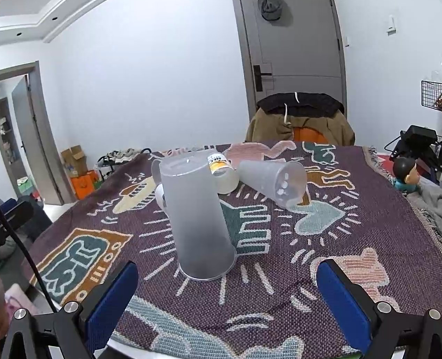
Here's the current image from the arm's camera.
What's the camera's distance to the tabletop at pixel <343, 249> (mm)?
248 mm
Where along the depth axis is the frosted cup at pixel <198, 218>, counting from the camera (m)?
0.235 m
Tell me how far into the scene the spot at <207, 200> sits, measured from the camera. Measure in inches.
9.2 in
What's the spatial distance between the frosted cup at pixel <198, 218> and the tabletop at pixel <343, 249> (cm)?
20.2 cm
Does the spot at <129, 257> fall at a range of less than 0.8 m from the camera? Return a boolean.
true
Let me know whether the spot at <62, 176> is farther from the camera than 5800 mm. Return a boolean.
false
